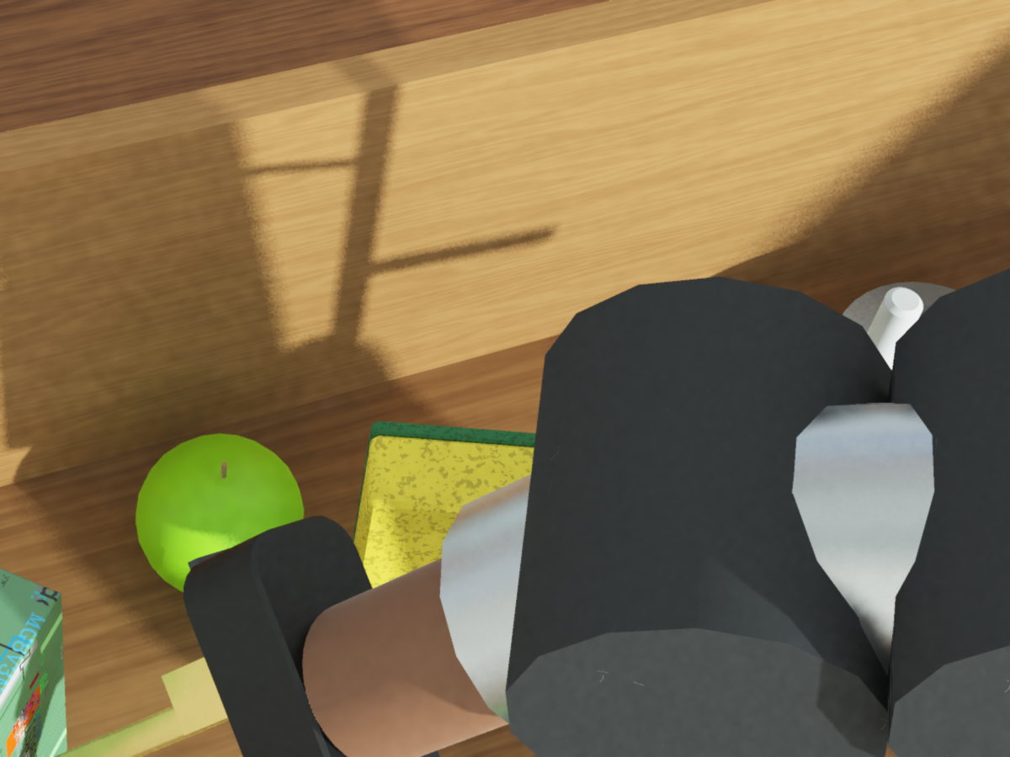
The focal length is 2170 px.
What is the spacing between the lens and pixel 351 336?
1.056m

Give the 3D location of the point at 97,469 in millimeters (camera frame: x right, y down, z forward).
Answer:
(-197, 44, 1049)

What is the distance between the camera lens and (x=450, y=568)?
2.153ft

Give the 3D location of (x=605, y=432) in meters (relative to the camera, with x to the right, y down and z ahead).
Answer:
(0.028, 0.015, 0.616)

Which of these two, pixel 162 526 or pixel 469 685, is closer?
pixel 469 685

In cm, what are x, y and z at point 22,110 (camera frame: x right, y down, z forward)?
(-45.9, -25.5, 206.9)

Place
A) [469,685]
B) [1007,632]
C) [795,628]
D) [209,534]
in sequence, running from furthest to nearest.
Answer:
1. [209,534]
2. [469,685]
3. [795,628]
4. [1007,632]

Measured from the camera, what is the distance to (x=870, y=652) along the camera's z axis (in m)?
0.590

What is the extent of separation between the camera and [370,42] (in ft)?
7.171

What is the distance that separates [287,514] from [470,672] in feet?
1.139

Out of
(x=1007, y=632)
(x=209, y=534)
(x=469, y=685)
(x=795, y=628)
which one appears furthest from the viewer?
(x=209, y=534)

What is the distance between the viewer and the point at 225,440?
993 millimetres

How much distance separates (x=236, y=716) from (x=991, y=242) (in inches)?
25.20

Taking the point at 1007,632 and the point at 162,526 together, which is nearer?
the point at 1007,632

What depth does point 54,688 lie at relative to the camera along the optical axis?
32.57 inches

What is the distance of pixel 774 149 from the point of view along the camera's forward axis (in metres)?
1.075

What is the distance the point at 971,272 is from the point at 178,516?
482 millimetres

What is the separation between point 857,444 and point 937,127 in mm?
561

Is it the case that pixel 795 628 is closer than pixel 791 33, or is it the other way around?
pixel 795 628

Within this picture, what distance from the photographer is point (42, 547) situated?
1.021 m

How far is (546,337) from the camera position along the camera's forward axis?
113.4cm

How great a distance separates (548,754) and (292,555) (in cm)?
13.5

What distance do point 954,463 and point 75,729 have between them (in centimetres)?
52.0
